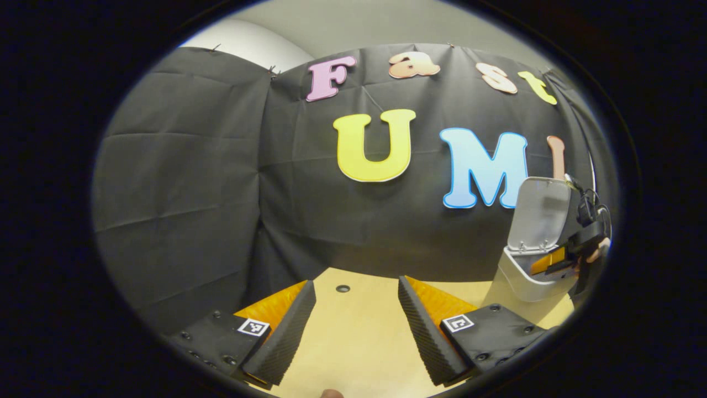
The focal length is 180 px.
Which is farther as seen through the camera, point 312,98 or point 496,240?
point 312,98

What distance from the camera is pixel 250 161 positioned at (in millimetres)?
829

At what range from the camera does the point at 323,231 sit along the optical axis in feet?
2.578

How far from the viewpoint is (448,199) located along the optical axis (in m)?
0.574

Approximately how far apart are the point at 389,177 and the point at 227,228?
79.9 cm

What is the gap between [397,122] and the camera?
0.599 m

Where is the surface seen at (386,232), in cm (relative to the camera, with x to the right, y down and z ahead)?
(12.8, 13.3, 68.0)

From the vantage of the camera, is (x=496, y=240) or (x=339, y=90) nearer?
(x=496, y=240)

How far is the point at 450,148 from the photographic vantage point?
0.543 meters

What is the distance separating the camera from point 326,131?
2.337 feet

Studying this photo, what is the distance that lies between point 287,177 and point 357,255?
53.4 centimetres

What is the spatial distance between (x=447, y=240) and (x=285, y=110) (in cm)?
103.9

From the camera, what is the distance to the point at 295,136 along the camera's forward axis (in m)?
0.771

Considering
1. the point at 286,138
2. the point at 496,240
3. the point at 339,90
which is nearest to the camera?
the point at 496,240

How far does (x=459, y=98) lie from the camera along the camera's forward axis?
489mm

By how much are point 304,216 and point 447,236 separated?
0.633 metres

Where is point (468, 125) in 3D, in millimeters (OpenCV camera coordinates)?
(426, -332, 502)

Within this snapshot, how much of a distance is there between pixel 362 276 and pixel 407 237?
29.5 centimetres

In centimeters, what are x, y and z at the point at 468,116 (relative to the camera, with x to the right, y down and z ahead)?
(43.6, -37.6, 49.3)

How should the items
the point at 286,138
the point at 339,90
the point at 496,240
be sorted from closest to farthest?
the point at 496,240
the point at 339,90
the point at 286,138

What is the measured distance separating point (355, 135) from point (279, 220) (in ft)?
2.029

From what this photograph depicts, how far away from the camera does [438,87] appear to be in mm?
510

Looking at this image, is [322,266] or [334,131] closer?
[334,131]
